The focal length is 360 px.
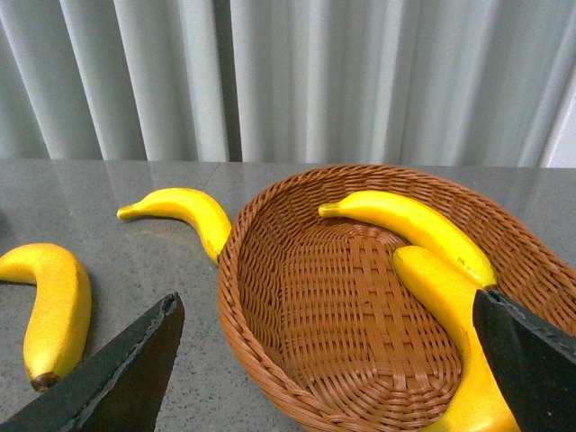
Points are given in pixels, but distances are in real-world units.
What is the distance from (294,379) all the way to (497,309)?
0.189 meters

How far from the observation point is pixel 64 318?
26.8 cm

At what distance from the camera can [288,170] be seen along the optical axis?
61.1cm

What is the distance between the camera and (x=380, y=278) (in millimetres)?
343

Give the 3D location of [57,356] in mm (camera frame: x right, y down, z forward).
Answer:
(-157, 93, 241)

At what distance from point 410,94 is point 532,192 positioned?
246mm

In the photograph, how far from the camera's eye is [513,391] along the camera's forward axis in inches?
3.36

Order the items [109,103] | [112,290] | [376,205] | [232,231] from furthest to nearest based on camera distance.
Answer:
1. [109,103]
2. [376,205]
3. [112,290]
4. [232,231]

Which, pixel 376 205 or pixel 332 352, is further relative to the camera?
pixel 376 205

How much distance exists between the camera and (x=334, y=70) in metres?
0.583

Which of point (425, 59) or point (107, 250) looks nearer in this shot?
point (107, 250)

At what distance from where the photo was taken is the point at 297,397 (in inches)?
6.85

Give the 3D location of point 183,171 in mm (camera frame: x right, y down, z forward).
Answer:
(-180, -83, 610)

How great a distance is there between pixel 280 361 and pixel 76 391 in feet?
0.678

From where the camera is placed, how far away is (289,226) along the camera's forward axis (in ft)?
1.297

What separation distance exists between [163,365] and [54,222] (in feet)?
1.519

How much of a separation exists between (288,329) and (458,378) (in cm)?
12.7

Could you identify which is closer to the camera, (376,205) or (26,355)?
(26,355)

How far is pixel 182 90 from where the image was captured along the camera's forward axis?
2.099ft

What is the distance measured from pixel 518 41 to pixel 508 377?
25.43 inches

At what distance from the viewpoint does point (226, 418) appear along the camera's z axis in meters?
0.236

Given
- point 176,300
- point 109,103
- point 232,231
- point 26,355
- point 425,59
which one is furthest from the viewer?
point 109,103

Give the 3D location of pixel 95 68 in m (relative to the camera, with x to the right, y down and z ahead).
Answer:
(-0.317, -0.250, 0.585)
